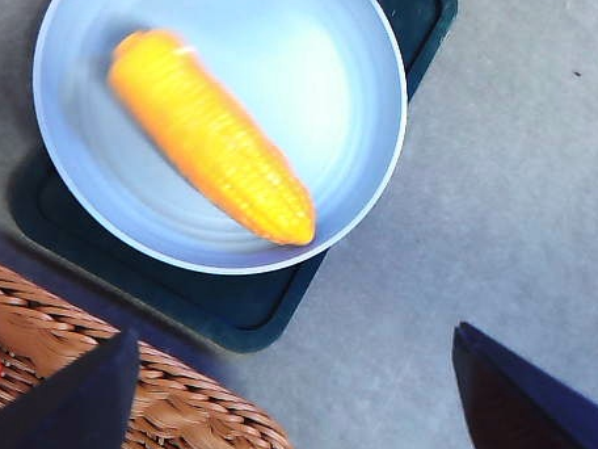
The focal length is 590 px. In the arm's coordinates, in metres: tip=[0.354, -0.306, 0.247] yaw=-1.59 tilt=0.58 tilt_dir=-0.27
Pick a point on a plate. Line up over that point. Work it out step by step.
Plate: at (328, 41)
Spot straight below the gripper: (240, 329)
Offset right in the picture ≈ 0.051 m
Offset up in the picture ≈ 0.172 m
Picture right, in the arm's axes = (cos(yaw), sin(yaw)) = (cos(-1.59), sin(-1.59)) = (-0.019, -1.000)
Picture up, in the arm's axes = (-sin(yaw), cos(yaw)) = (1.000, -0.019)
Move = offset right · picture right + offset up · picture up = 0.051 · (-0.019, -1.000) + 0.172 · (1.000, -0.019) = (0.171, -0.054) m
Target = tip + move = (0.354, -0.306) + (0.171, -0.054) = (0.525, -0.360) m
Distance to move = √(0.171² + (-0.054)²) = 0.179 m
Lined up already (within 0.02 m)? 0.179 ≥ 0.02, so no
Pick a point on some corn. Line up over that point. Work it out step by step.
Corn: at (213, 151)
Spot straight below the gripper: (240, 329)
Offset right in the picture ≈ -0.018 m
Offset up in the picture ≈ 0.091 m
Picture right, in the arm's axes = (cos(yaw), sin(yaw)) = (cos(-1.59), sin(-1.59)) = (-0.019, -1.000)
Picture up, in the arm's axes = (-sin(yaw), cos(yaw)) = (1.000, -0.019)
Move = offset right · picture right + offset up · picture up = -0.018 · (-0.019, -1.000) + 0.091 · (1.000, -0.019) = (0.091, 0.016) m
Target = tip + move = (0.354, -0.306) + (0.091, 0.016) = (0.445, -0.290) m
Distance to move = √(0.091² + 0.016²) = 0.092 m
Lined up already (within 0.02 m)? 0.092 ≥ 0.02, so no
